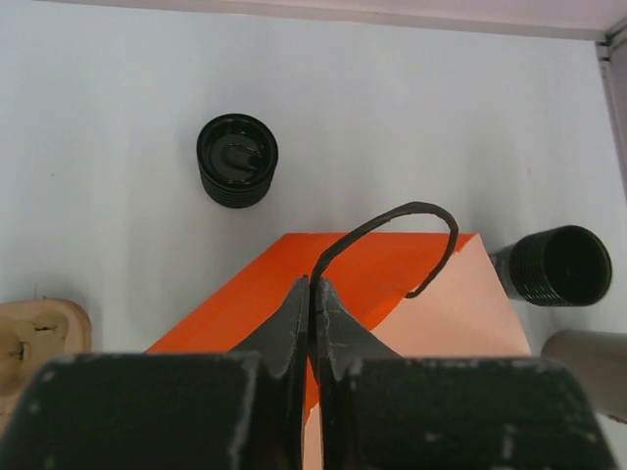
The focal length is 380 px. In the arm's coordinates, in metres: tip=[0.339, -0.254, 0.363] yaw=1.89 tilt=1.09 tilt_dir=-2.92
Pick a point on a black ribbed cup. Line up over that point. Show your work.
Black ribbed cup: pixel (558, 266)
Where the gripper would land: (263, 305)
Error right in the picture ≈ 0.360 m
Error up in the picture ≈ 0.044 m
Picture right, in the arm's axes = (cos(yaw), sin(yaw)) = (cos(1.89), sin(1.89)) = (-0.314, 0.949)
Picture up, in the arm's axes = (-sin(yaw), cos(yaw)) = (-0.949, -0.314)
Move = error right × picture right + error up × picture up = 0.360 × (-0.314, 0.949) + 0.044 × (-0.949, -0.314) = (-0.155, 0.328) m
Goal = tip + move = (0.339, -0.254) + (-0.155, 0.328) = (0.184, 0.074) m
Distance to move = √((-0.155)² + 0.328²) = 0.363 m
Lined up already (within 0.02 m)? 0.363 ≥ 0.02, so no
